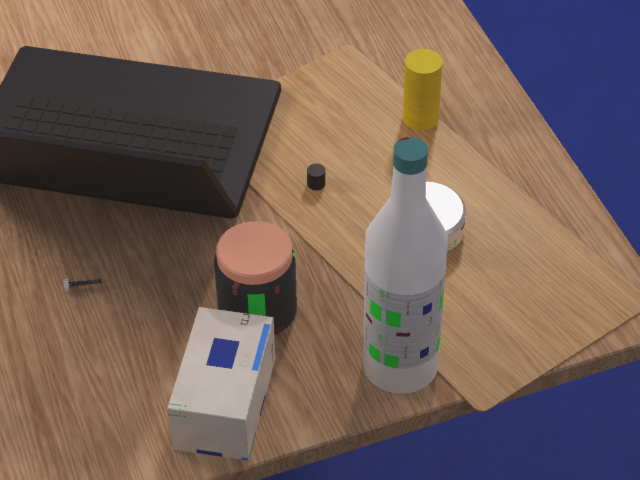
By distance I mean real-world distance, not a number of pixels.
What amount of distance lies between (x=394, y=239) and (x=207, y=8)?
662 mm

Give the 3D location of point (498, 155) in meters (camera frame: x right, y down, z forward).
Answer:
(0.203, -0.096, 1.796)

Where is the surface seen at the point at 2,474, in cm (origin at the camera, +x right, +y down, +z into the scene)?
(-30.3, 22.4, 150.7)

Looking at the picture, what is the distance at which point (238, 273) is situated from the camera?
5.075ft

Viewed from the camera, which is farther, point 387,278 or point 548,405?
point 548,405

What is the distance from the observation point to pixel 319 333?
162.1 centimetres

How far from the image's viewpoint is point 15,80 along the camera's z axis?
6.126ft

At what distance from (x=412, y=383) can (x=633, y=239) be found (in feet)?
3.765

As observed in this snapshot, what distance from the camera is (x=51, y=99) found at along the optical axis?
1.844m

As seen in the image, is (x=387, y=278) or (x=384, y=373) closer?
(x=387, y=278)

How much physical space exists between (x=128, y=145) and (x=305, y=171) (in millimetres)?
203

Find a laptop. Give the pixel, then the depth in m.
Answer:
[135, 120], 1.817 m

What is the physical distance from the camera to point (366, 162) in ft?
5.860

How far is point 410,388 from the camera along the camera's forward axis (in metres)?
1.561

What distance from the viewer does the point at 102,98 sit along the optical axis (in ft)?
6.052

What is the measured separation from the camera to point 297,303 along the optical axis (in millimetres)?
1649

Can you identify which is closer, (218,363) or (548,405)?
(218,363)

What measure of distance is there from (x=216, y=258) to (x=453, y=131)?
14.89 inches

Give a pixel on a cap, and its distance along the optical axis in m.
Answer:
(316, 177), 1.742 m
